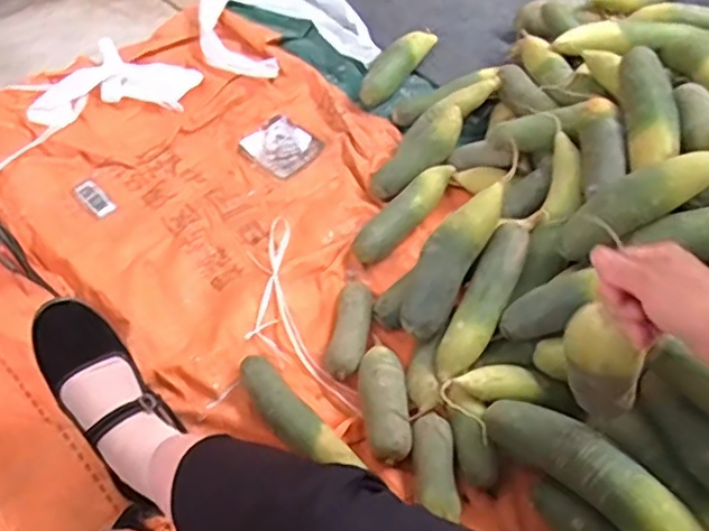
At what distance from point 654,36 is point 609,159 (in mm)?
410

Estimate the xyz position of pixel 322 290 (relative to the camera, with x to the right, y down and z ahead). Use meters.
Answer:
(-0.045, 0.035, 0.947)

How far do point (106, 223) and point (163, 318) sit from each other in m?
0.21

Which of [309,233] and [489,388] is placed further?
[309,233]

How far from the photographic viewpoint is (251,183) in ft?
3.55

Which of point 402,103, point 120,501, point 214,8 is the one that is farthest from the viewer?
point 214,8

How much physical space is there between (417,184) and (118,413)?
54.0 centimetres

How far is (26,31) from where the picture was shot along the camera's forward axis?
132.3 centimetres

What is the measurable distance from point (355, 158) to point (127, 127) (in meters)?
0.40

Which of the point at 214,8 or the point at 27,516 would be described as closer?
the point at 27,516

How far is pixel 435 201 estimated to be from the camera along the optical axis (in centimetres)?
100.5

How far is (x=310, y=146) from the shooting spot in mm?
1142

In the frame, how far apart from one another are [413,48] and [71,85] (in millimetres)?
614

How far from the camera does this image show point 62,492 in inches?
29.84

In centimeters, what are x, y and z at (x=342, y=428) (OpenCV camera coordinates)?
(-1.5, 20.0, 83.1)

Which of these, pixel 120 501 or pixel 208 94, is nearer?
pixel 120 501

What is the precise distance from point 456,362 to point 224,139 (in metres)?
0.57

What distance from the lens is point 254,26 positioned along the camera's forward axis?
1.29 metres

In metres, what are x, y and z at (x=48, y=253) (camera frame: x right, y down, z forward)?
(-0.442, -0.017, 0.957)

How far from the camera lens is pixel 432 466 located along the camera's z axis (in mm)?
750

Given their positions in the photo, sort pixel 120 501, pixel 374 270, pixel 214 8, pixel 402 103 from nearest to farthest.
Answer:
pixel 120 501, pixel 374 270, pixel 402 103, pixel 214 8

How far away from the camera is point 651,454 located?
690mm

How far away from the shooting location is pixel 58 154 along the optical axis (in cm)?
109.6
